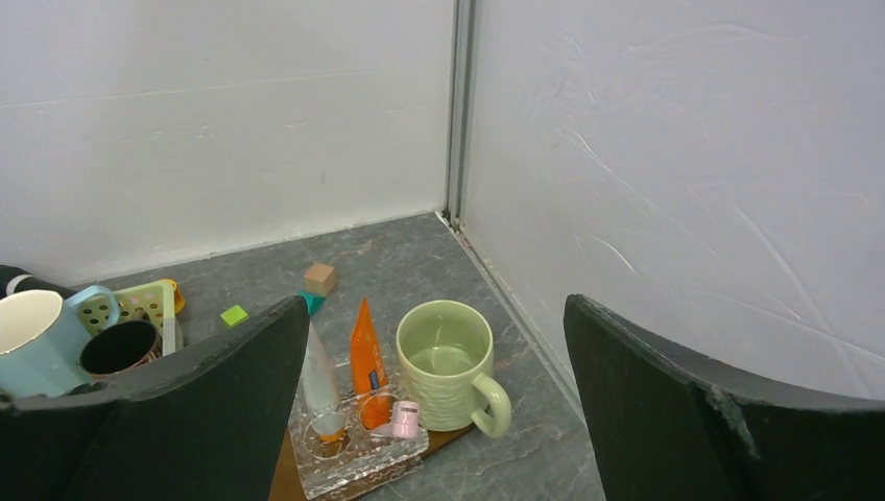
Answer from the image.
Q1. How far left/right must the TCP travel to sit in line with the white tube located at (x=317, y=382)?
A1. Roughly 9.0cm to the left.

Q2. What's the remaining forward stroke to the white tube located at (x=317, y=382)?
A2. About 5.6cm along the axis.

